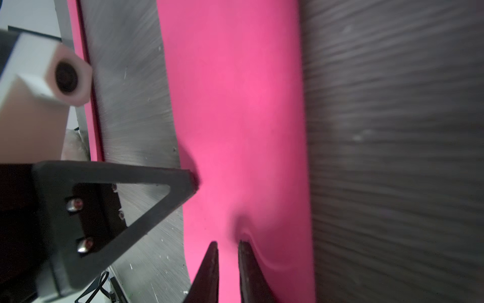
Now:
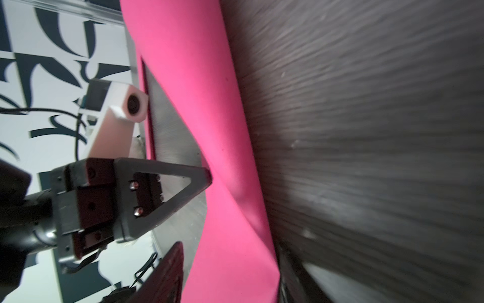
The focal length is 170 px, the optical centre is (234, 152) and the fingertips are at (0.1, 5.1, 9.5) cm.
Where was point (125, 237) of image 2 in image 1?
[62, 291]
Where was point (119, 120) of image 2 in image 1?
[39, 99]
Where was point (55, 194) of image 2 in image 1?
out of view
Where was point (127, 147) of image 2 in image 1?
[58, 143]
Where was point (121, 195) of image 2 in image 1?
[50, 224]
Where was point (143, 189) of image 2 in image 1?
[91, 209]
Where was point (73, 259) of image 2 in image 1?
out of view
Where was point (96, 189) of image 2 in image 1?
[1, 219]
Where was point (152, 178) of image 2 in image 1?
[106, 190]
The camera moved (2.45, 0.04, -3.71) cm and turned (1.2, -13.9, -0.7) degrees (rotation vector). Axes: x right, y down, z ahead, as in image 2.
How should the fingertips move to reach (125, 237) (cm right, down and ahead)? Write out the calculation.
In image 1: (62, 291)
Lens distortion: small
With the camera's turn undone = (62, 291) rotated by (-1.2, 13.9, 0.7) degrees = (127, 270)
Shift in y = 270 - 237 = 33 px
Pixels from centre = 270 - 152 = 118 px
Depth = (focal length * move down - pixels from centre * move ahead) / shift = (170 * 0.04 - 118 * (-3.71)) / 33 = (6.8 - (-437.78)) / 33 = 444.58 / 33 = 13.5 cm
Right of the camera: about -8.6 cm
Down from the camera: about 6.3 cm
Offset = (right, down, depth) - fingertips = (-8.6, 6.3, 13.5) - (0.1, 5.1, 9.5) = (-8.7, 1.2, 4.0) cm
If I closed now, would that point be between the fingertips? no
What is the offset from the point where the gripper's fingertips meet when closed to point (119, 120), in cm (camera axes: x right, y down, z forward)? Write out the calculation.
In image 1: (39, 99)
Lens distortion: small
With the camera's turn undone = (39, 99) rotated by (-1.2, 13.9, 0.7) degrees = (116, 111)
Shift in y = 111 - 120 = -9 px, too small to triangulate
Depth: about 16.4 cm
Right of the camera: about -11.1 cm
Down from the camera: about -2.9 cm
Offset = (right, down, depth) - fingertips = (-11.1, -2.9, 16.4) - (0.1, 5.1, 9.5) = (-11.2, -8.0, 6.9) cm
If I closed now, would that point be between the fingertips? no
